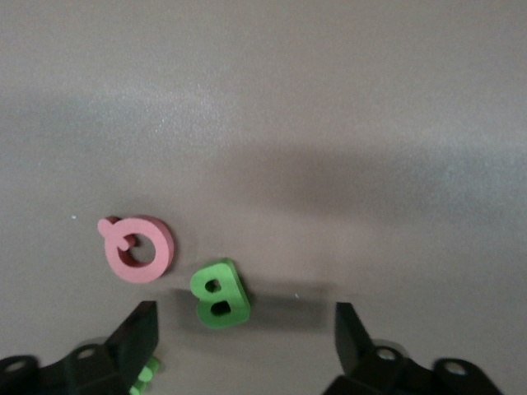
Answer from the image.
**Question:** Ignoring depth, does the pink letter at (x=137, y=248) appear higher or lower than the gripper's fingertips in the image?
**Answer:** Higher.

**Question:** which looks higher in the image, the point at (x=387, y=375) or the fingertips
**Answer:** The fingertips.

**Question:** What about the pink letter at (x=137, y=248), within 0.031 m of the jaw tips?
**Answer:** Nope.

